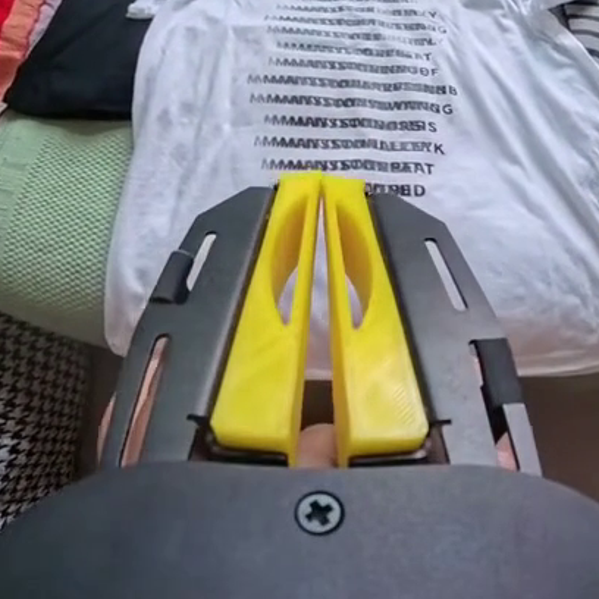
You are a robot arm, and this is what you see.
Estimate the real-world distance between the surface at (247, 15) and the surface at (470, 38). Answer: Around 0.300 meters.
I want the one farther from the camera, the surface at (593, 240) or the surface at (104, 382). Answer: The surface at (104, 382).
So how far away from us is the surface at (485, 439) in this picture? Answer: Around 0.067 meters.
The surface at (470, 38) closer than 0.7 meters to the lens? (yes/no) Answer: Yes.
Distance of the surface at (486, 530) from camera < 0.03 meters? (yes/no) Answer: No.
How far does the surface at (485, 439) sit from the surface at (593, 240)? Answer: Around 0.394 meters.
